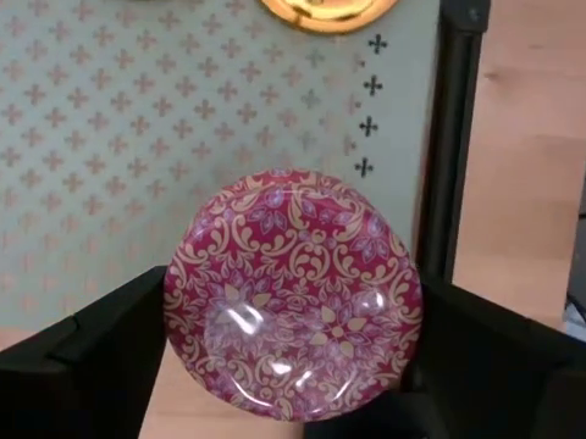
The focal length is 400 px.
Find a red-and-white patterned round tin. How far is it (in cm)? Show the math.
Location: (293, 293)
Endpoints: (181, 242), (411, 352)
Size in pixels = √((411 - 181)² + (352 - 242)²) = 255 px
True size ≈ 5.9 cm
Depth = focal length × true size / size in pixels = 400 × 5.9 / 255 = 9.3 cm
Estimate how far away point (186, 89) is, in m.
0.149
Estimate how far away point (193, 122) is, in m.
0.151
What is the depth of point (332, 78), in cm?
15.3
